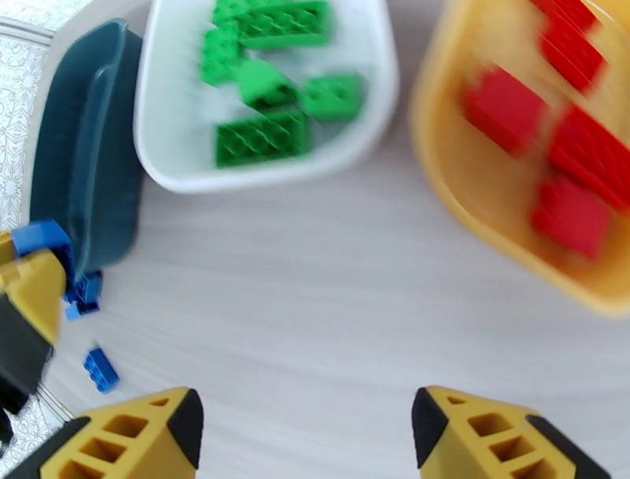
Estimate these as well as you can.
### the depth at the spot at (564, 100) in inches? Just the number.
5.8

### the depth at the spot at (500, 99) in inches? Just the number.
5.6

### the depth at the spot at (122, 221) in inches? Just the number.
9.7

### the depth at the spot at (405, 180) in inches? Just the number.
7.6

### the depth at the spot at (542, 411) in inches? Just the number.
6.5

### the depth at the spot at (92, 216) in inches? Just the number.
8.2

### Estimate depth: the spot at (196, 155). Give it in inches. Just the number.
8.5

